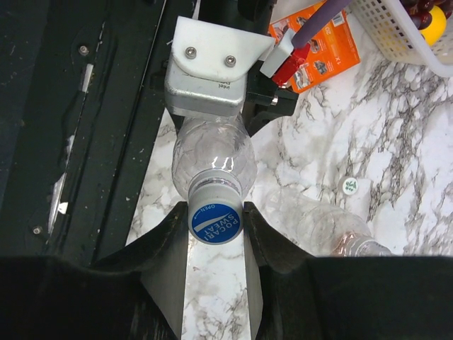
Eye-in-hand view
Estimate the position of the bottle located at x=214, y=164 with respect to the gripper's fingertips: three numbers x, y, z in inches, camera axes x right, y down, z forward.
[-0.1, -0.9, 0.8]
